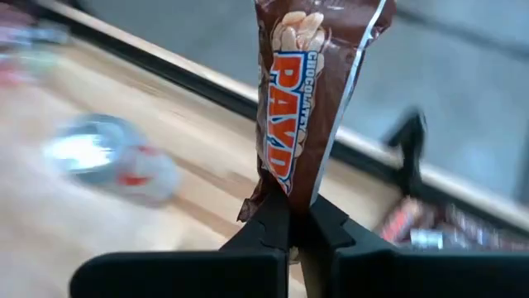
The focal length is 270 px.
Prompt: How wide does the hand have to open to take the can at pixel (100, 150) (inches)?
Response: 2.4 in

